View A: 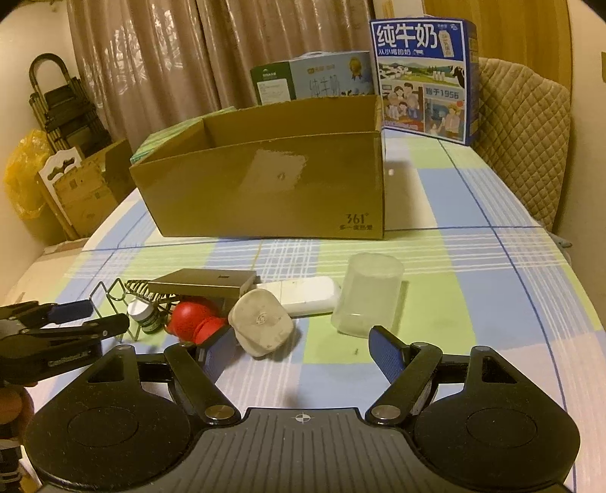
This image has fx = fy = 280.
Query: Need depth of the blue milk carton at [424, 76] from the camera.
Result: 0.459 m
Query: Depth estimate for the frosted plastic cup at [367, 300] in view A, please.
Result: 0.239 m
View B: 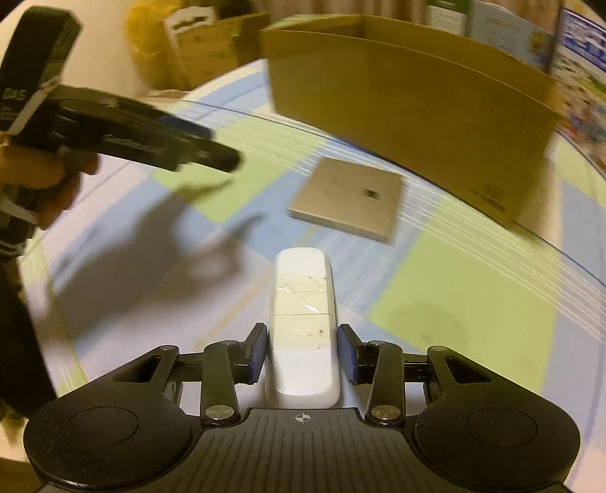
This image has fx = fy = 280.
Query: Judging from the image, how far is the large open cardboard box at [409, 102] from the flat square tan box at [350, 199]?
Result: 0.106 m
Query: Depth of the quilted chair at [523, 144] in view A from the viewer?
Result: 0.534 m
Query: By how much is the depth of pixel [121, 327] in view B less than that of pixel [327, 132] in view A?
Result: 0.258 m
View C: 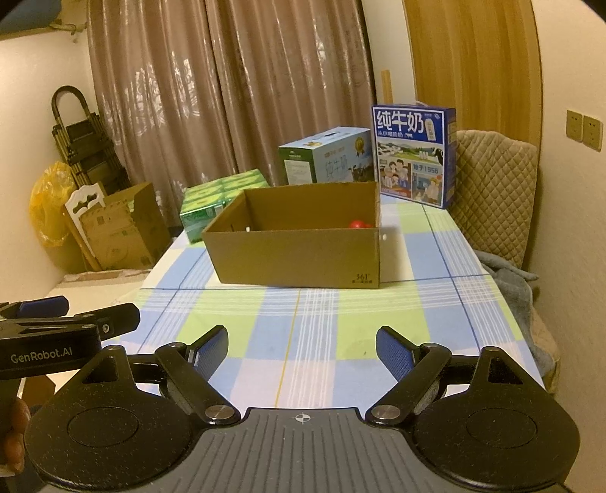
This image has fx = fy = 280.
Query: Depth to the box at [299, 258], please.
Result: 0.507 m
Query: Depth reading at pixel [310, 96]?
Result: 1.422 m
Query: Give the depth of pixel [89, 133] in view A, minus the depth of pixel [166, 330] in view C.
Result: 0.905 m
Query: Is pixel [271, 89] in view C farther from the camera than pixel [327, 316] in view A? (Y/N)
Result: Y
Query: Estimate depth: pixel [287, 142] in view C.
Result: 1.618 m
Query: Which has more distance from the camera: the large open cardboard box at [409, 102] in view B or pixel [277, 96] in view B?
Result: Pixel [277, 96] in view B
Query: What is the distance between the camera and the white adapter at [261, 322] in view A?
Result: 0.221 m
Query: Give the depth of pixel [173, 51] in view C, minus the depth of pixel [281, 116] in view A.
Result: 0.818 m
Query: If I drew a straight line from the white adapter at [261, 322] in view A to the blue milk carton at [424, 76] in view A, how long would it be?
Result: 0.573 m
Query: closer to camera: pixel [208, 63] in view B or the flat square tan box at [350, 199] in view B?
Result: The flat square tan box at [350, 199] in view B
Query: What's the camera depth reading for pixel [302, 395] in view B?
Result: 0.118 m
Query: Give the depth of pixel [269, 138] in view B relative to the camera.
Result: 0.321 m
